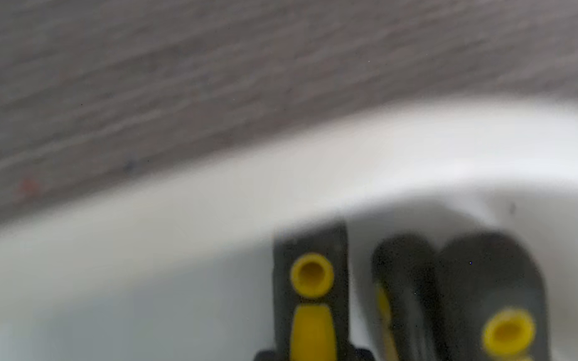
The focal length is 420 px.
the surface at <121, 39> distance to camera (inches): 3.3
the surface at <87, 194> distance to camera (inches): 3.5
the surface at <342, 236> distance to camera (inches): 3.3
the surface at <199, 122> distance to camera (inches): 3.5
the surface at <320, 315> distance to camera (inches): 3.3
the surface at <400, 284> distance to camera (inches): 3.4
